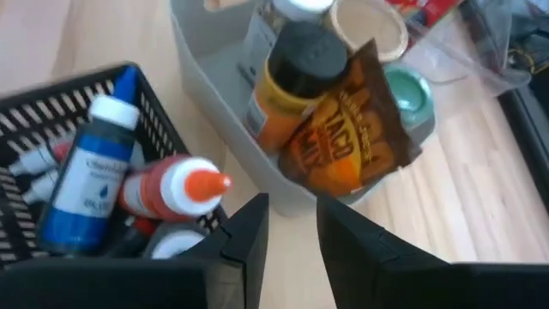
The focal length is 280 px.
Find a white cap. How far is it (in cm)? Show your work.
Pixel: (111, 110)
Endpoints: (111, 122), (118, 100)
Apparent size = √((118 - 111)² + (122 - 100)²) = 23 px
Actual size ≈ 1.5 cm
Distance from the camera = focal length · actual size / apparent size = 280 · 1.5 / 23 = 18.3 cm
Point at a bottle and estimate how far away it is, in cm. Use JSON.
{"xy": [79, 209], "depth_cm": 16.0}
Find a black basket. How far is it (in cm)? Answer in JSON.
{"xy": [43, 114], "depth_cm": 18.0}
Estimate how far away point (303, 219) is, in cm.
24.3
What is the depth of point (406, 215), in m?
0.275
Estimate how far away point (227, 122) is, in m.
0.209
